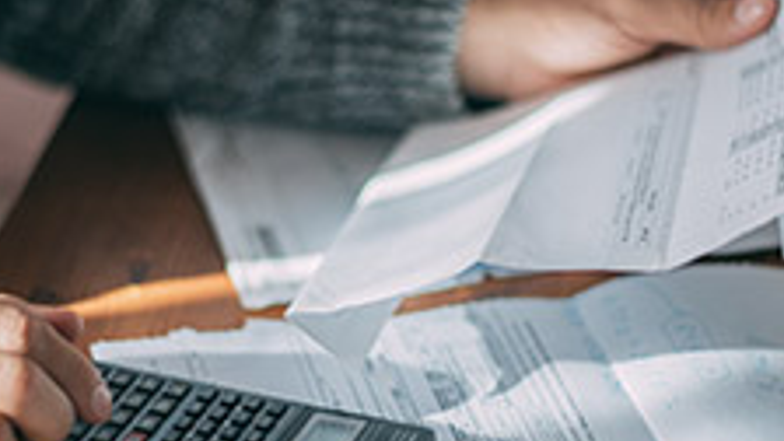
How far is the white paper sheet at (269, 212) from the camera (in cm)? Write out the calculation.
Edges: (178, 142), (393, 143)
True size ≈ 12.2 cm
Apparent size = √((393 − 178)² + (143 − 142)²) = 215 px
Focal length ≈ 1570 px
Distance from the camera = focal length × true size / apparent size = 1570 × 12.2 / 215 = 89.1 cm
